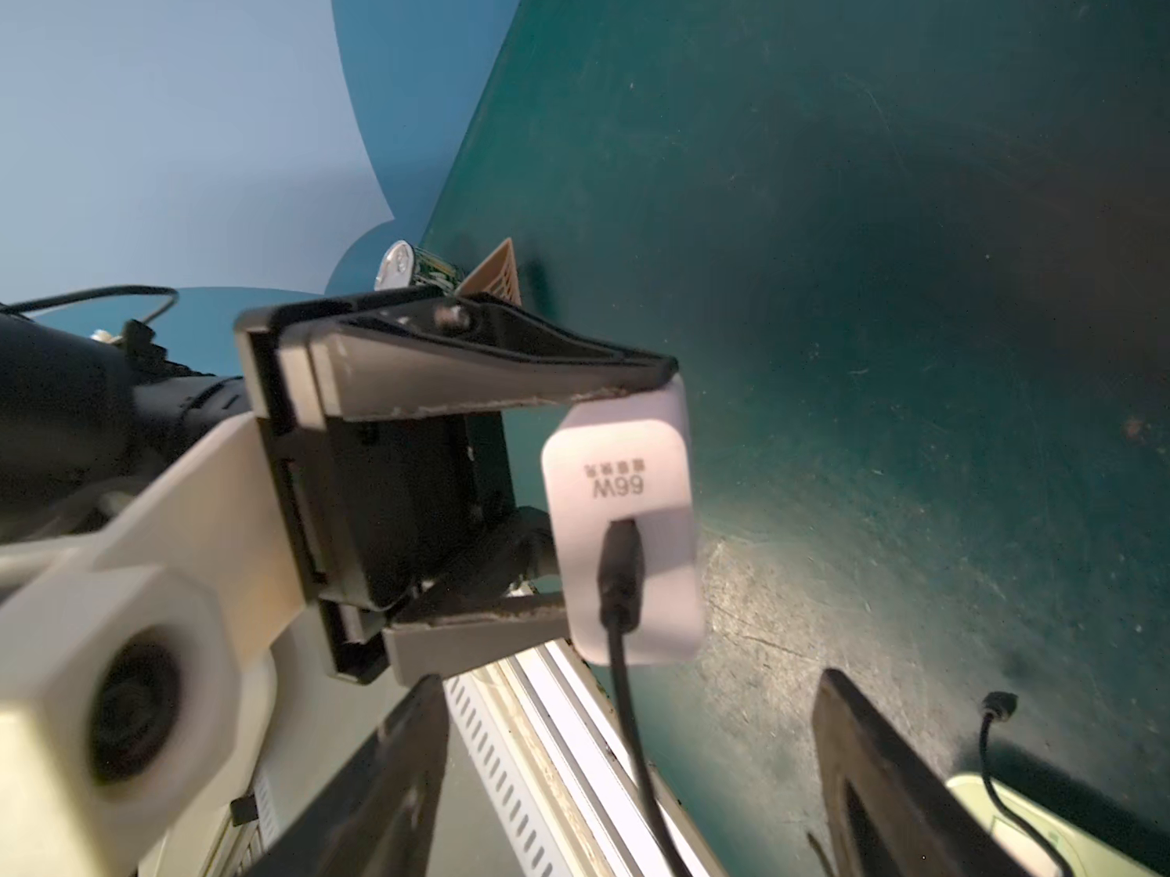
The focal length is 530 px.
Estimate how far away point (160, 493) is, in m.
0.106
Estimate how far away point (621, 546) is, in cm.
10.3
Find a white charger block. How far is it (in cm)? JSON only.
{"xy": [615, 466], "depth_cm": 10.6}
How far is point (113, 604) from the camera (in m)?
0.074
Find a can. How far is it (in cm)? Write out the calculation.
Pixel: (407, 267)
Opposite edges: (381, 265), (458, 269)
Span in the image = √((458 - 381)² + (269 - 265)²) = 77 px
Real span ≈ 8.4 cm
Depth = focal length · real span / span in the image = 530 · 8.4 / 77 = 57.8 cm
